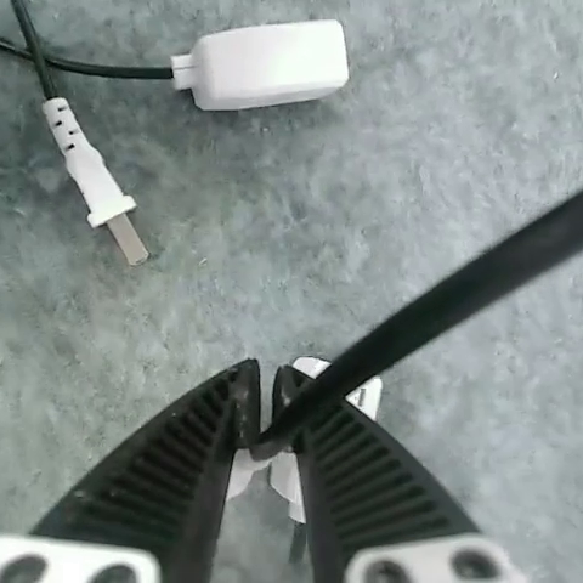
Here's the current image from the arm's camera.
| the white plug at pixel column 265, row 66 max extent | 5.7 centimeters |
| the white plug at pixel column 265, row 66 depth from viewpoint | 17.4 centimeters |
| 3D dist the white plug at pixel column 265, row 66 to the white connector at pixel column 108, row 203 | 6.5 centimeters |
